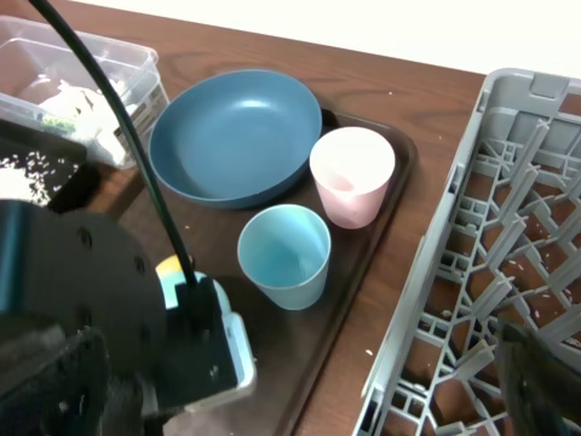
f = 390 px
1. How would the fingertips need to move, in metres along the camera axes x right, y down, z forward, to reach the cup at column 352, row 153? Give x, y, z.
[0.057, -0.096, 0.285]
